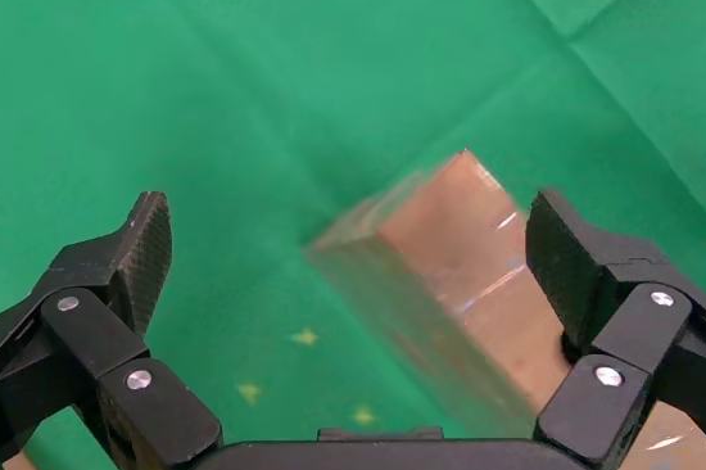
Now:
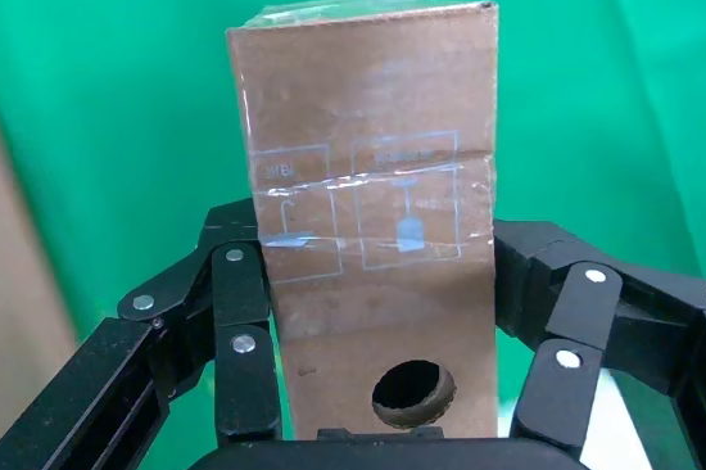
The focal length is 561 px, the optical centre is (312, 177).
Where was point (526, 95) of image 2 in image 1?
[464, 108]
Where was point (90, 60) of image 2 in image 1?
[3, 219]
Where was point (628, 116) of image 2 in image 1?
[575, 94]
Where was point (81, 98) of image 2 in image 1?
[4, 260]
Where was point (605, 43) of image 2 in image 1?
[523, 31]
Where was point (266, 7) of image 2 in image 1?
hidden
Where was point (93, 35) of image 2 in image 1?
out of view
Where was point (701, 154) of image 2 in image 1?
[666, 107]
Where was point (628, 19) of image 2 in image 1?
[537, 2]
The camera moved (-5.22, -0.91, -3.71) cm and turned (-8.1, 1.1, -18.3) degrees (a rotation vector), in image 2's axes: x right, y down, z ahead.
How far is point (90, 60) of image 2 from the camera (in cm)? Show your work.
In image 1: (3, 219)
Lens distortion: small
Without the rotation = (3, 219) rotated by (8.1, -1.1, 18.3) degrees = (0, 38)
Disparity in x = 0 - 90 = -90 px
Pixels from centre = 0 - 312 = -312 px
Depth = (focal length × move right - pixels from centre × move ahead) / disparity = (561 × (-5.22) - (-312) × (-3.71)) / (-90) = (-2928.42 - 1157.52) / (-90) = -4085.94 / (-90) = 45.4 cm
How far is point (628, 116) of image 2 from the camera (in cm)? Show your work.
In image 1: (575, 94)
Lens distortion: small
Without the rotation = (575, 94) rotated by (8.1, -1.1, 18.3) degrees = (593, 101)
Disparity in x = 593 - 628 = -35 px
Pixels from centre = 593 - 312 = 281 px
Depth = (focal length × move right - pixels from centre × move ahead) / disparity = (561 × (-5.22) - 281 × (-3.71)) / (-35) = (-2928.42 - (-1042.51)) / (-35) = -1885.91 / (-35) = 53.9 cm
